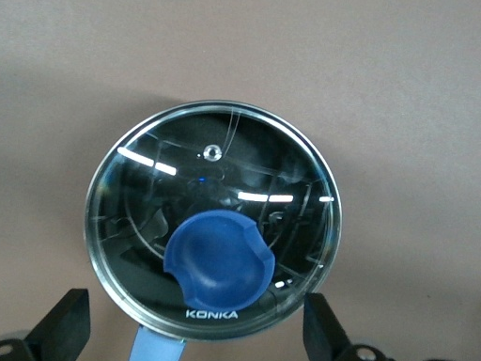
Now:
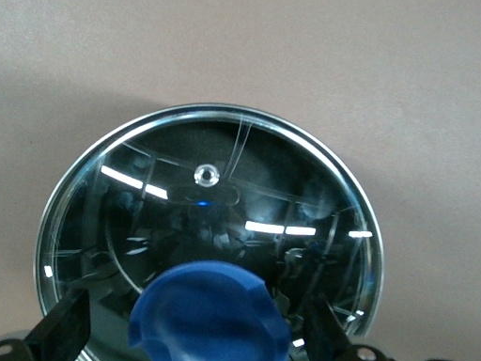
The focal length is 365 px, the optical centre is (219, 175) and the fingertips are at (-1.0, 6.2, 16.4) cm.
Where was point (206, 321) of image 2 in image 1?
[217, 252]
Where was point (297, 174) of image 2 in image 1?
[277, 151]
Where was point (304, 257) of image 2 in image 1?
[284, 218]
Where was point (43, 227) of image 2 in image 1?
[90, 199]
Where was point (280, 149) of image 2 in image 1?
[264, 133]
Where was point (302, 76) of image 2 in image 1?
[281, 73]
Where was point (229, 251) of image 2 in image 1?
[230, 206]
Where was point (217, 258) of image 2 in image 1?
[223, 208]
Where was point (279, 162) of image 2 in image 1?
[264, 142]
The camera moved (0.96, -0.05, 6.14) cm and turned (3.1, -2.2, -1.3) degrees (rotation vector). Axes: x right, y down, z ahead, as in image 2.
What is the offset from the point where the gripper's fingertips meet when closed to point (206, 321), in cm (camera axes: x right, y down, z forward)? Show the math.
In image 1: (217, 252)
Lens distortion: small
With the camera's turn undone = (217, 252) rotated by (-3.1, 2.2, 1.3) degrees = (229, 273)
Disparity in y = 273 - 321 = -48 px
Pixels from centre = 273 - 175 = 98 px
Depth = (focal length · move down - pixels from centre · move ahead) / disparity = (365 · (-0.05) - 98 · 6.14) / (-48) = (-18.25 - 601.72) / (-48) = -619.97 / (-48) = 12.9 cm
Right of the camera = (x - centre x) · depth / focal length = (206 - 219) · 12.9 / 365 = -0.5 cm
Down from the camera = (y - centre y) · depth / focal length = (321 - 175) · 12.9 / 365 = 5.2 cm
Offset = (right, down, depth) - fingertips = (-0.5, 5.2, 12.9) - (-1.0, 6.2, 16.4) = (0.5, -1.0, -3.5) cm
Is that point where the fingertips would close? maybe
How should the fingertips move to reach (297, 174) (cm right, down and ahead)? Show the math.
In image 1: (277, 151)
Lens distortion: small
With the camera's turn undone = (277, 151) rotated by (-3.1, 2.2, 1.3) degrees = (292, 172)
Disparity in x = 292 - 297 = -5 px, too small to triangulate
Depth by eye ≈ 19.3 cm
Right of the camera = (x - centre x) · depth / focal length = (297 - 219) · 19.3 / 365 = 4.1 cm
Down from the camera = (y - centre y) · depth / focal length = (174 - 175) · 19.3 / 365 = -0.1 cm
Offset = (right, down, depth) - fingertips = (4.1, -0.1, 19.3) - (-1.0, 6.2, 16.4) = (5.1, -6.3, 2.9) cm
Is that point where the fingertips would close? no
